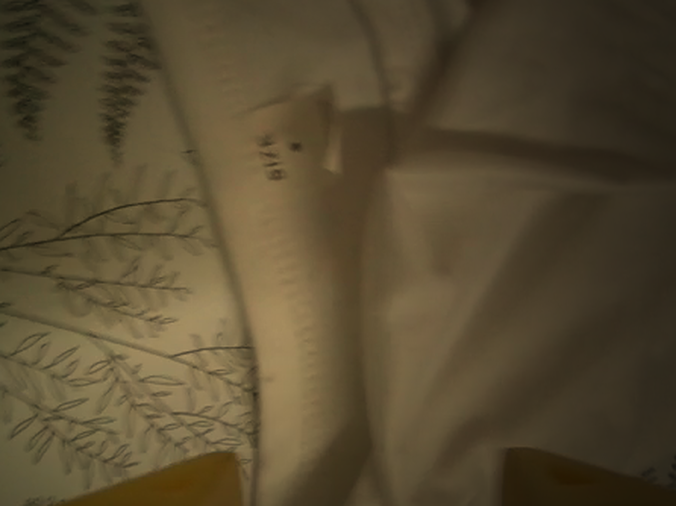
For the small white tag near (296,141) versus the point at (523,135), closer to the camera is the small white tag near (296,141).
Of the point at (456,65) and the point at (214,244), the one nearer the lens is the point at (214,244).
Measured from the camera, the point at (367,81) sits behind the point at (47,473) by 2.7cm.
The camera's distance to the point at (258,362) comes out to 15.5cm.
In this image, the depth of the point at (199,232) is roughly 14.9cm.
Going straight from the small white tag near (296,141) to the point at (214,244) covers 3.5cm.
